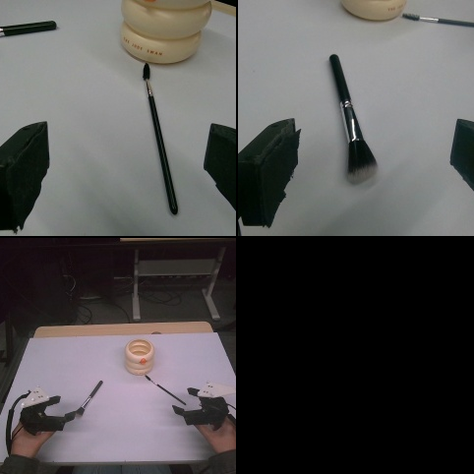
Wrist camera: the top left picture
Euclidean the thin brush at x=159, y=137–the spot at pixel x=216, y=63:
0.140 metres
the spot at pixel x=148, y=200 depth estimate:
0.156 metres
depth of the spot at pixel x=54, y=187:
0.159 metres
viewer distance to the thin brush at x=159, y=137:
0.187 metres
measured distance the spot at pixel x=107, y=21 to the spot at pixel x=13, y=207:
0.319 metres
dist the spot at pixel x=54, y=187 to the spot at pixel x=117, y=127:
0.075 metres
